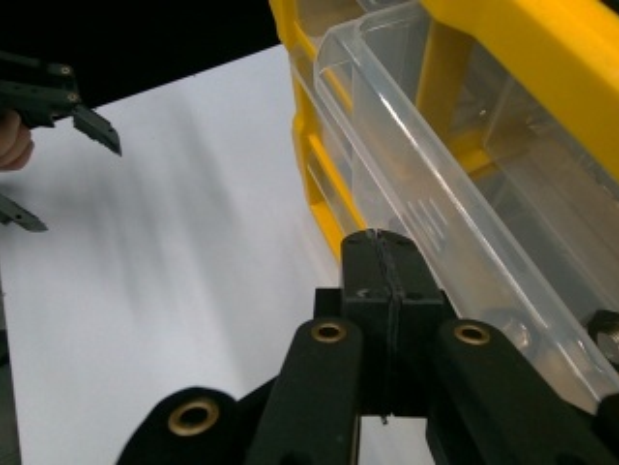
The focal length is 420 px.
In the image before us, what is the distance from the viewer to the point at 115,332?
0.39 m

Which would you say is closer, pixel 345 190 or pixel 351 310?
pixel 351 310

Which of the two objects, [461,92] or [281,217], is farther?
[281,217]

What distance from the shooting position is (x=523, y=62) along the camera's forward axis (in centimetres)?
9.1

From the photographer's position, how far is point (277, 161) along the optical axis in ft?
1.52

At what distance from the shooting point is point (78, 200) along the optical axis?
17.91 inches

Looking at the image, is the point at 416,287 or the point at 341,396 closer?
the point at 341,396

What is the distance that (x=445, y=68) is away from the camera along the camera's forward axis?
0.454 ft

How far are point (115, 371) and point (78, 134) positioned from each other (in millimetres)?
283

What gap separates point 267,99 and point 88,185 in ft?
0.73

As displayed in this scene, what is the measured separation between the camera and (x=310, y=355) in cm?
6.7

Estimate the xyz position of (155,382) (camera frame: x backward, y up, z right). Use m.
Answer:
(-0.361, -0.127, -0.129)

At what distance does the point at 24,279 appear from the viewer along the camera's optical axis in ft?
1.36

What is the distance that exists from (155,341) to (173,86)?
31.5 centimetres

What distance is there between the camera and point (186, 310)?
0.39 meters

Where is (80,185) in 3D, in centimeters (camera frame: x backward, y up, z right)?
(-46.5, 5.1, -24.6)

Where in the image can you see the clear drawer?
(463, 223)

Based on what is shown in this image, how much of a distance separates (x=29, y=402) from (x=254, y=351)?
0.19m
